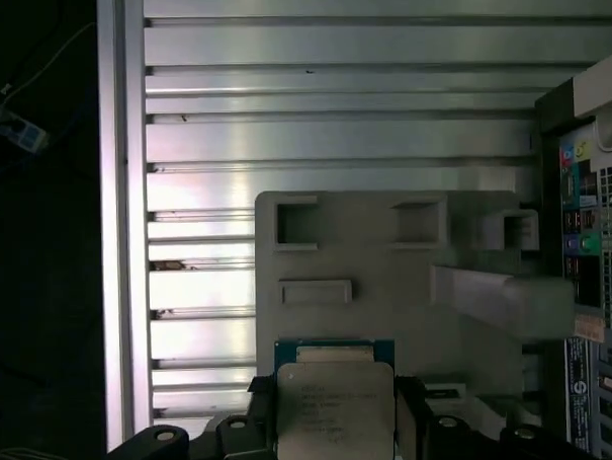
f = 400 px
How far apart, point to point, are the grey fixture plate @ (392, 264) and the ribbed metal desk @ (322, 123)? Round it. Approximately 13 centimetres.
I want to know how far pixel (66, 74) is from the cpu @ (334, 416). Round it. Approximately 132 centimetres.
Checking: how far is the ribbed metal desk @ (322, 123) from my camera right now? Round it. Approximately 33 centimetres.
So how far is pixel (603, 175) from pixel (273, 308)? Round it. Approximately 26 centimetres.
Between the grey fixture plate @ (392, 264) and the cpu @ (334, 416), which is further from where the shot was taken? The grey fixture plate.
Pixel (34, 133) is how far from the camera? Round it. Approximately 112 centimetres.
For this image, determine the depth of pixel (66, 74). Round it. Approximately 115 centimetres.
How much more distant from the viewpoint is pixel (92, 357) than pixel (589, 196)? Round it. Approximately 83 centimetres.
